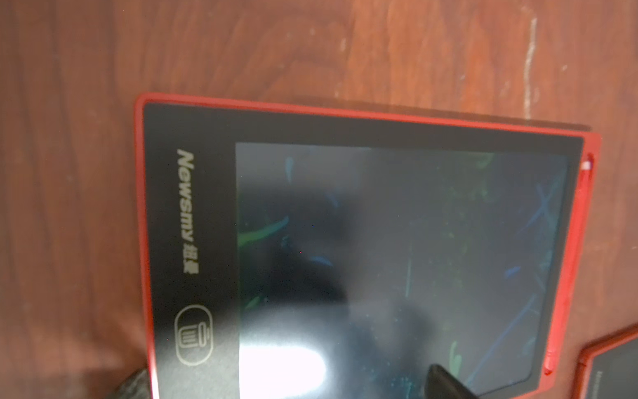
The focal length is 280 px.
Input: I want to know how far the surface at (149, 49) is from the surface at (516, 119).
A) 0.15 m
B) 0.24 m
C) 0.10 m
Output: A) 0.15 m
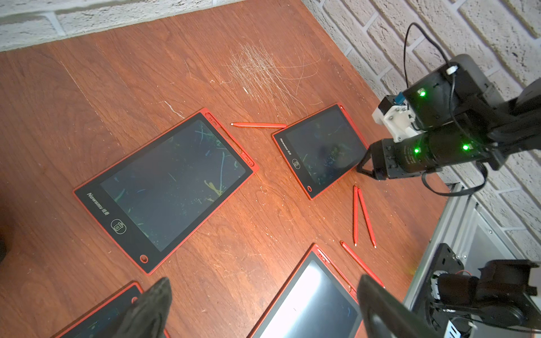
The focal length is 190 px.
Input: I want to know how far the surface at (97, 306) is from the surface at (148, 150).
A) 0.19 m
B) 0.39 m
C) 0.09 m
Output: A) 0.19 m
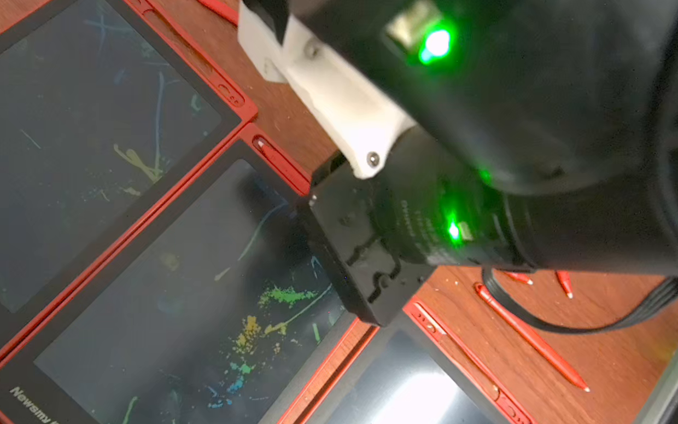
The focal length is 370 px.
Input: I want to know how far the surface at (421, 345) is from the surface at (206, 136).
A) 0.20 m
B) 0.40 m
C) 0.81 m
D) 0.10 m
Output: A) 0.20 m
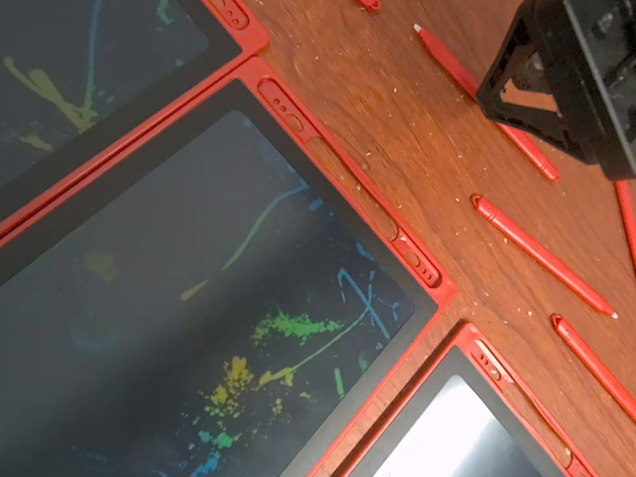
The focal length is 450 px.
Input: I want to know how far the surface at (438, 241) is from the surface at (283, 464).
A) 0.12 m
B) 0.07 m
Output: A) 0.12 m
